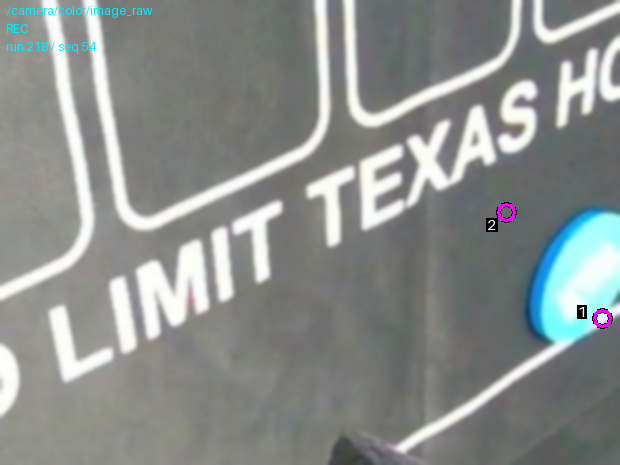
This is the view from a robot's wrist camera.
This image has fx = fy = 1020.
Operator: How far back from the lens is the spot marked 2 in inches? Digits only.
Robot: 14
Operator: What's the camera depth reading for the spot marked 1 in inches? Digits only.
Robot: 17
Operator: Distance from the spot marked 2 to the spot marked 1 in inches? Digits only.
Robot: 4
